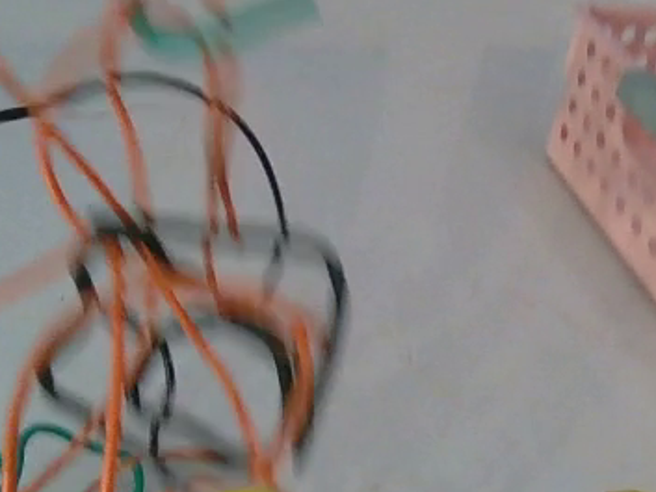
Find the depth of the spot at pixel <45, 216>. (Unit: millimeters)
309 millimeters
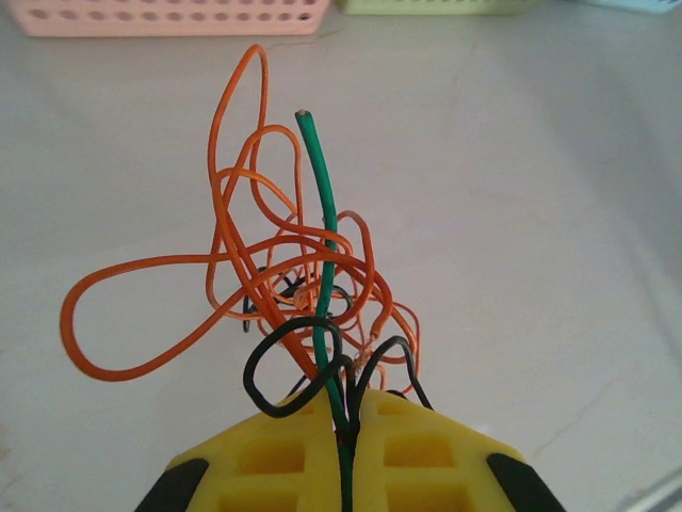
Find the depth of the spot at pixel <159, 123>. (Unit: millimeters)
271 millimeters
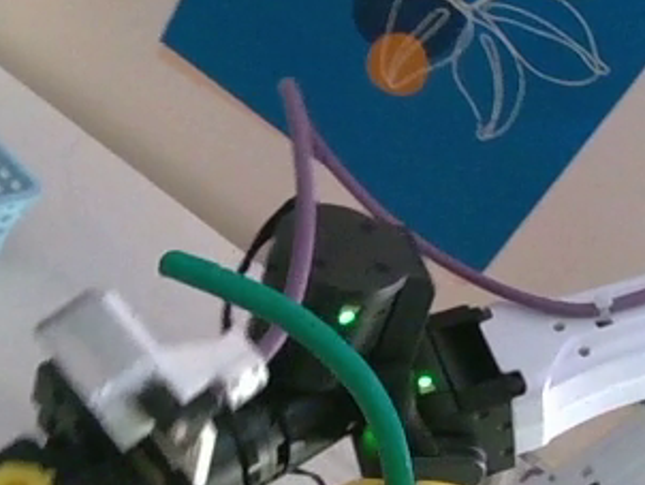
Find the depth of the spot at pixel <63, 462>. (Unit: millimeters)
316 millimeters
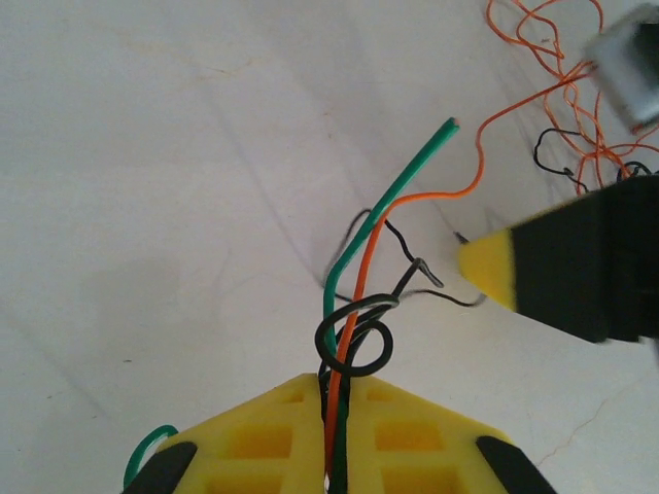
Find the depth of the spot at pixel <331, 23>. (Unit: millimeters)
205 millimeters
